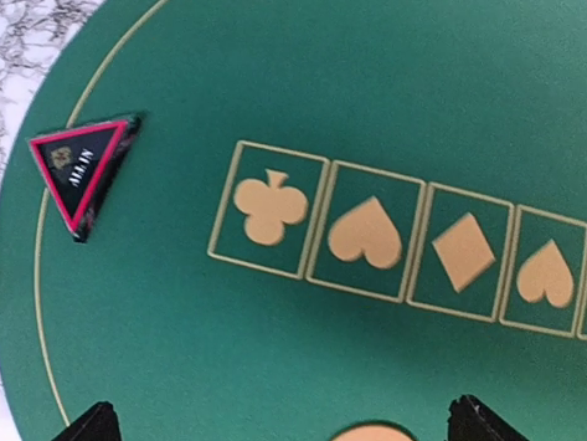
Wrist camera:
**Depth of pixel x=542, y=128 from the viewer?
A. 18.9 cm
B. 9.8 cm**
A

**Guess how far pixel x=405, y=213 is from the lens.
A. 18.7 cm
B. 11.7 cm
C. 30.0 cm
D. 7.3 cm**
A

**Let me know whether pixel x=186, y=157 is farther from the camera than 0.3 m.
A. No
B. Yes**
A

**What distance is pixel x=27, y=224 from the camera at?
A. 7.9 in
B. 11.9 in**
A

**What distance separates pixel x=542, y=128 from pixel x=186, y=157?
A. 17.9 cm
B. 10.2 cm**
A

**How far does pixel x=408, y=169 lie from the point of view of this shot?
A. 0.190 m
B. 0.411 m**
A

